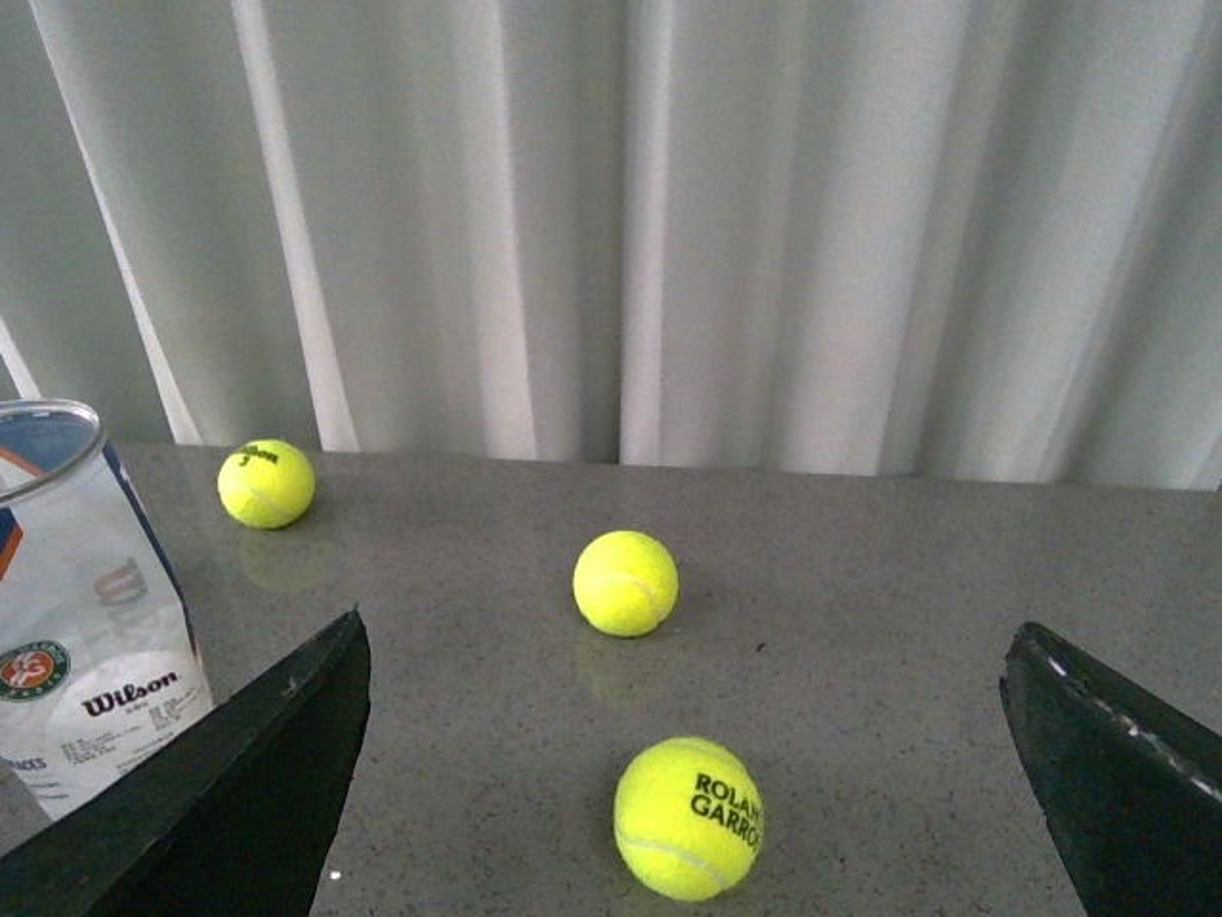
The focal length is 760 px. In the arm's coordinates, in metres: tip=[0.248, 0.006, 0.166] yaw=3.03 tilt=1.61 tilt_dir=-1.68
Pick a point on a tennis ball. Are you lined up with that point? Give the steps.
Tennis ball: pixel (690, 807)
Where the gripper would land if lowered straight down: below the image
Error right in the image ≈ 0.019 m
Error up in the image ≈ 0.140 m
Image right, in the arm's axes = (cos(yaw), sin(yaw)) = (cos(3.03), sin(3.03)) = (-0.994, 0.111)
Image up, in the arm's axes = (-sin(yaw), cos(yaw)) = (-0.111, -0.994)
Move = error right × image right + error up × image up = 0.019 × (-0.994, 0.111) + 0.140 × (-0.111, -0.994) = (-0.034, -0.137) m
Target = tip + move = (0.248, 0.006) + (-0.034, -0.137) = (0.214, -0.131) m
Length of the move = √((-0.034)² + (-0.137)²) = 0.141 m
Lined up (within 0.02 m)? 0.141 ≥ 0.02, so no
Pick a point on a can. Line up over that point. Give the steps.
Can: pixel (104, 679)
Where the gripper would land if lowered straight down: below the image
Error right in the image ≈ -0.190 m
Error up in the image ≈ 0.119 m
Image right, in the arm's axes = (cos(yaw), sin(yaw)) = (cos(3.03), sin(3.03)) = (-0.994, 0.111)
Image up, in the arm's axes = (-sin(yaw), cos(yaw)) = (-0.111, -0.994)
Move = error right × image right + error up × image up = -0.190 × (-0.994, 0.111) + 0.119 × (-0.111, -0.994) = (0.176, -0.139) m
Target = tip + move = (0.248, 0.006) + (0.176, -0.139) = (0.424, -0.133) m
Length of the move = √(0.176² + (-0.139)²) = 0.224 m
Already lined up (within 0.02 m)? 0.224 ≥ 0.02, so no
